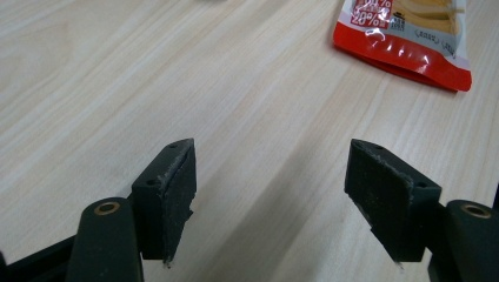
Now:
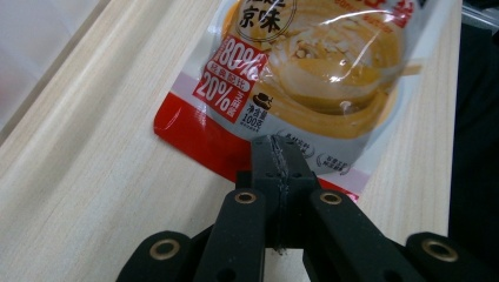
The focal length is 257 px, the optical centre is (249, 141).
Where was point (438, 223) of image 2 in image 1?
out of view
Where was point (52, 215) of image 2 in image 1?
[262, 33]
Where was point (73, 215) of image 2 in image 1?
[273, 37]
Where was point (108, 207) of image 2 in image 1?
[294, 40]
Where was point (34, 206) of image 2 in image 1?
[252, 26]
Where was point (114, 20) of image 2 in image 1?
out of view
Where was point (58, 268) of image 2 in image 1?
[264, 59]
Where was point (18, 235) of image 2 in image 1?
[243, 37]
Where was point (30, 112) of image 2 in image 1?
out of view
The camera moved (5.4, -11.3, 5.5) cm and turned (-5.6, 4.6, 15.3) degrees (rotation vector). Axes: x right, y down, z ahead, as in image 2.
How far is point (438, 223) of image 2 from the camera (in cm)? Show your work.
Match in image 1: out of view, so can't triangulate
Depth ~ 11.9 cm
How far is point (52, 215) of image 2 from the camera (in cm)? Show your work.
Match in image 1: (262, 33)
Lens distortion: small
Corrected for the turn = (262, 33) rotated by (5.6, -4.6, -15.3) degrees = (208, 5)
Disparity in y = 5 - 215 = -210 px
Pixels from centre = 5 - 141 = -136 px
Depth = (focal length * move down - pixels from centre * move ahead) / disparity = (257 * (-11.3) - (-136) * 5.5) / (-210) = (-2904.1 - (-748)) / (-210) = -2156.1 / (-210) = 10.3 cm
